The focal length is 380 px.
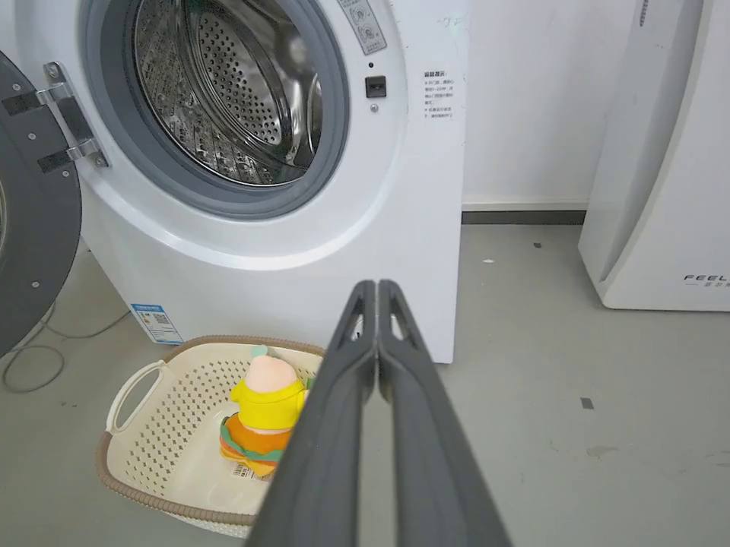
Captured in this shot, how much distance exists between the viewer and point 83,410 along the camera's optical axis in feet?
2.30

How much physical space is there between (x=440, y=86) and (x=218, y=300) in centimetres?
49.0

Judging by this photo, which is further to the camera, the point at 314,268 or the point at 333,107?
the point at 314,268

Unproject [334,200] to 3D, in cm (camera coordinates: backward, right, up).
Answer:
(-50.7, -4.2, 9.9)

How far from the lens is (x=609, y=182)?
2.262ft

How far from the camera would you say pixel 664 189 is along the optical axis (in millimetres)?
553

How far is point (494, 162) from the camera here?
0.92 metres

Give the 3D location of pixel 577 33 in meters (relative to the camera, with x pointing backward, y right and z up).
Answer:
(-0.729, 0.430, 0.488)

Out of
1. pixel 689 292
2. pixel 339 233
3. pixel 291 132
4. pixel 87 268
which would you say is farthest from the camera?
pixel 87 268

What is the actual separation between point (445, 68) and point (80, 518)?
2.580ft

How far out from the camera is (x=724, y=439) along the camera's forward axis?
0.53 metres

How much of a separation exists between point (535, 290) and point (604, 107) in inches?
16.95

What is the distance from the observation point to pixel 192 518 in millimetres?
423

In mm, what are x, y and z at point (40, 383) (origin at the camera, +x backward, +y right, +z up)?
(-768, -680, -231)

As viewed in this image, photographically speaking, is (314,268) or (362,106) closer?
(362,106)

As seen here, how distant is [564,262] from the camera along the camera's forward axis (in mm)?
886

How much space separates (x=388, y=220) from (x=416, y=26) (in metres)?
0.22

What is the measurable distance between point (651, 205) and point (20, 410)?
3.954ft

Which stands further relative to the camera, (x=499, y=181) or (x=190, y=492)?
(x=499, y=181)

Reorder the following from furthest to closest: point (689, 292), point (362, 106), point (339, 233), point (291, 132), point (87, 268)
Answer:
point (87, 268) → point (291, 132) → point (689, 292) → point (339, 233) → point (362, 106)

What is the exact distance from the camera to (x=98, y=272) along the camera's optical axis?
1083 mm

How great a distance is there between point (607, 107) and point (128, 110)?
918mm

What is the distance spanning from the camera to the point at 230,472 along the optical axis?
1.865 ft
